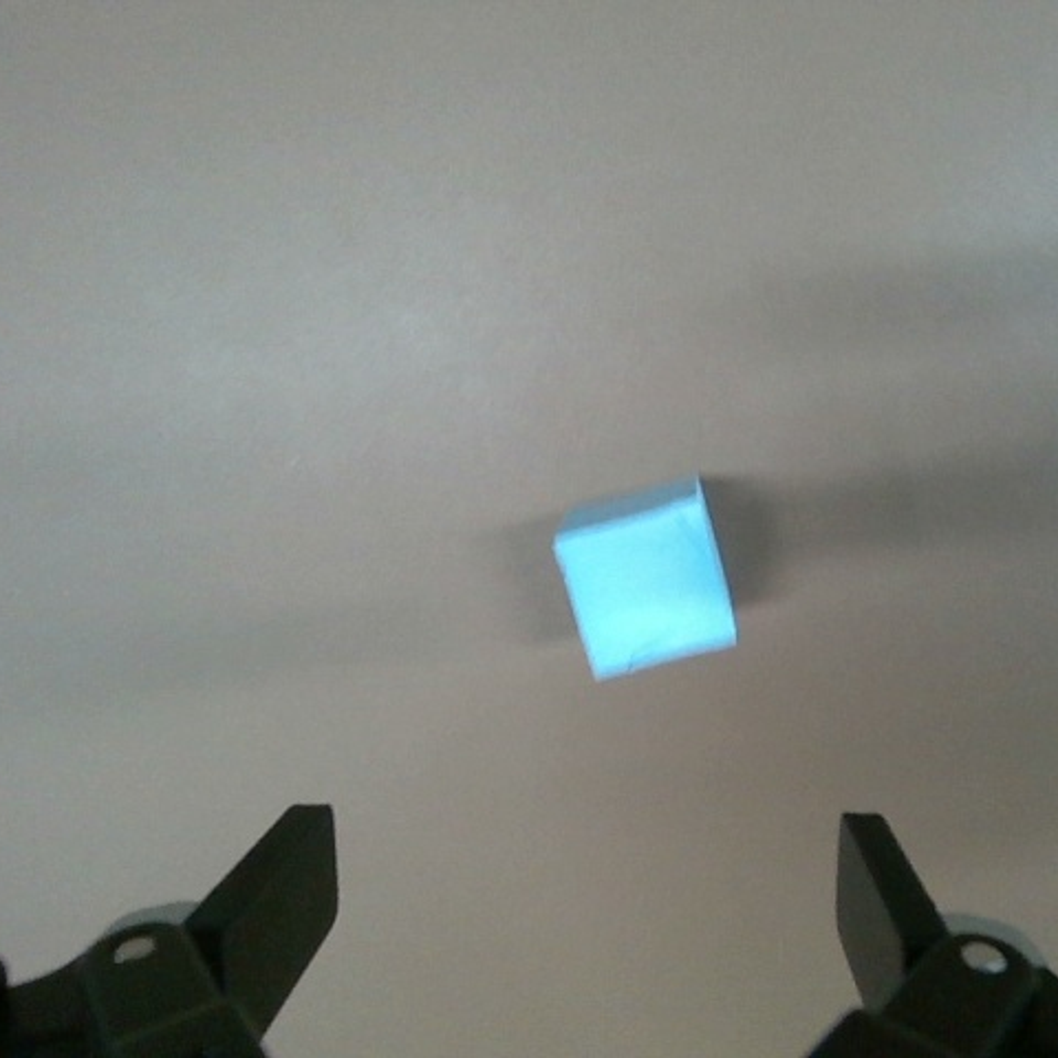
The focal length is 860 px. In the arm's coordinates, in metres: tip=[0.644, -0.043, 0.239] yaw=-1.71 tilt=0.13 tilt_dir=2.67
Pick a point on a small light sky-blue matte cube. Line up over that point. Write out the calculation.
Small light sky-blue matte cube: at (638, 556)
Where the gripper would land: (633, 607)
Error right in the image ≈ 0.002 m
Error up in the image ≈ 0.020 m
Image right, in the arm's axes = (cos(yaw), sin(yaw)) = (cos(-1.71), sin(-1.71)) = (-0.139, -0.990)
Image up, in the arm's axes = (-sin(yaw), cos(yaw)) = (0.990, -0.139)
Move = error right × image right + error up × image up = 0.002 × (-0.139, -0.990) + 0.020 × (0.990, -0.139) = (0.020, -0.005) m
New position = tip + move = (0.644, -0.043) + (0.020, -0.005) = (0.664, -0.048) m
Length of the move = √(0.020² + (-0.005)²) = 0.021 m
Lined up before the move (within 0.02 m)? 0.021 ≥ 0.02, so no
